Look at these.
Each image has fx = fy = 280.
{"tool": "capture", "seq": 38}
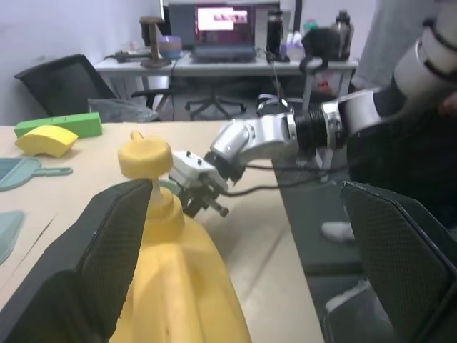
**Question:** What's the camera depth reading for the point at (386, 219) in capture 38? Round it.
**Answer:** approximately 8 centimeters

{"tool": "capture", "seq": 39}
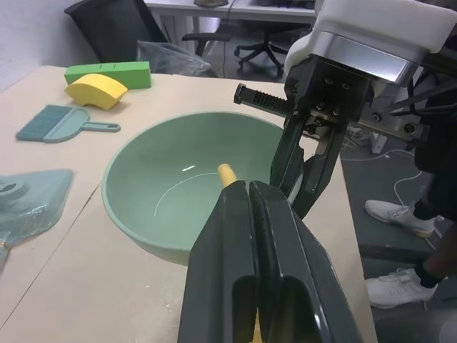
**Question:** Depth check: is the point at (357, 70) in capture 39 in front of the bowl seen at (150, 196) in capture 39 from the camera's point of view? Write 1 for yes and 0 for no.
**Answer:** 1

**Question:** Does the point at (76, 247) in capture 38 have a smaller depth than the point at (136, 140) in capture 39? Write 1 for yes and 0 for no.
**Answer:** 1

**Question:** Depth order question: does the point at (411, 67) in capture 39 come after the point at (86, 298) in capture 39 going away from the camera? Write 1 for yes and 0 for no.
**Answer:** 0

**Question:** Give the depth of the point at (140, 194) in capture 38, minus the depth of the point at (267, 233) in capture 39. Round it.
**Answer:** 3 centimeters

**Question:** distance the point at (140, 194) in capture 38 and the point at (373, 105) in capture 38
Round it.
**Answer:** approximately 35 centimeters

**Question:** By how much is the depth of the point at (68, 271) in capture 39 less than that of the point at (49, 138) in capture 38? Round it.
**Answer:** 28 centimeters

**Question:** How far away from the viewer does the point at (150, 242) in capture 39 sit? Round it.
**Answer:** approximately 13 centimeters

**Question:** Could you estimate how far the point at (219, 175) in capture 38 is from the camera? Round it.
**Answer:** approximately 35 centimeters

